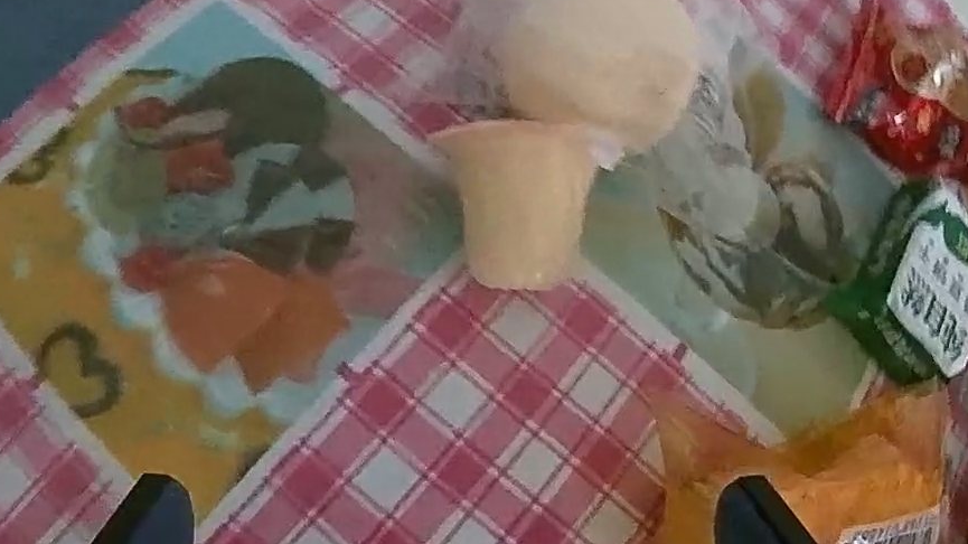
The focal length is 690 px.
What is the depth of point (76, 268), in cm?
16.5
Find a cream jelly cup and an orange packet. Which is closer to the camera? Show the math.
Cream jelly cup: at (526, 203), depth ≈ 15.7 cm
Orange packet: at (845, 488), depth ≈ 13.4 cm
Depths: 13.4 < 15.7
Closer: orange packet
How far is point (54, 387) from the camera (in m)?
0.155
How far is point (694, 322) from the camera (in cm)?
18.6
